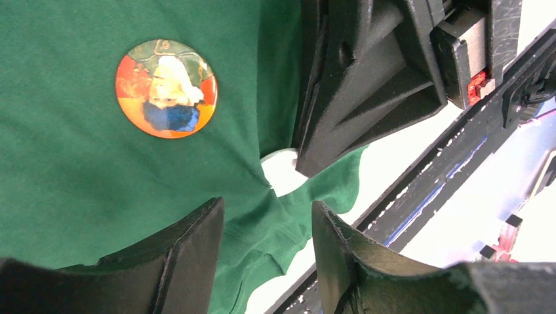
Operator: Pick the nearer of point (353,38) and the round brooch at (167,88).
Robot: Point (353,38).
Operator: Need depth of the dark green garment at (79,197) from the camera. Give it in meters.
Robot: 0.134 m.
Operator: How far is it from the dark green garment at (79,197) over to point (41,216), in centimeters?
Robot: 1.6 cm.
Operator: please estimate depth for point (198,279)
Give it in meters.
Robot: 0.101 m.
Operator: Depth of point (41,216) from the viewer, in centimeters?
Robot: 12.8 cm.
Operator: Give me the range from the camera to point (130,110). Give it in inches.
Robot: 5.0 in.
